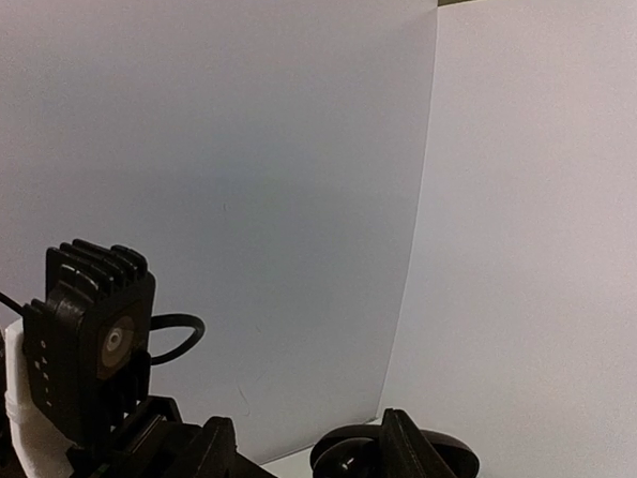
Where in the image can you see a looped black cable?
(176,335)

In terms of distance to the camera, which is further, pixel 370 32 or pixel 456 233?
pixel 456 233

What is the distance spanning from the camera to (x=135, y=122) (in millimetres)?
363

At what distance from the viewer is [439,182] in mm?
675

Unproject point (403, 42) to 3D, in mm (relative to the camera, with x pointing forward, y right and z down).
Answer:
(606, 158, -364)

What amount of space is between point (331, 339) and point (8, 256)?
512 millimetres

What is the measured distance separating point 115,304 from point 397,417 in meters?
0.077

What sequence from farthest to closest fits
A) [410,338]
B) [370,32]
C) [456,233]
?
1. [410,338]
2. [456,233]
3. [370,32]

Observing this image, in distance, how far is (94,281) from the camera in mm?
71

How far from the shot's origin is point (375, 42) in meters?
0.563

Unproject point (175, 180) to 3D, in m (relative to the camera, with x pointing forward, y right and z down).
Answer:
(0.408, -0.168, -0.069)

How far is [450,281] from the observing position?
0.656m

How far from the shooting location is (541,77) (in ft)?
1.652

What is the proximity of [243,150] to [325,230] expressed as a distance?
189 mm

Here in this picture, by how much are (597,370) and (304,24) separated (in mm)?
682

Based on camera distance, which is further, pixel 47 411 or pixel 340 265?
pixel 340 265

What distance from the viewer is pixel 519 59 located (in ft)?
1.737

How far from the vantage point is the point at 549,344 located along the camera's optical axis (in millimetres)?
501
